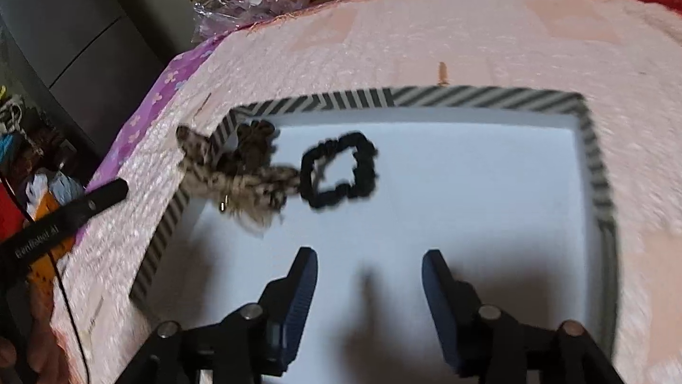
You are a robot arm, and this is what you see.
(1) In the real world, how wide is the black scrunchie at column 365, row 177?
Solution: Around 2.3 in, I'd say.
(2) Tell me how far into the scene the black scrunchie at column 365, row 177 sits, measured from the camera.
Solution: Estimated at 8.1 in.
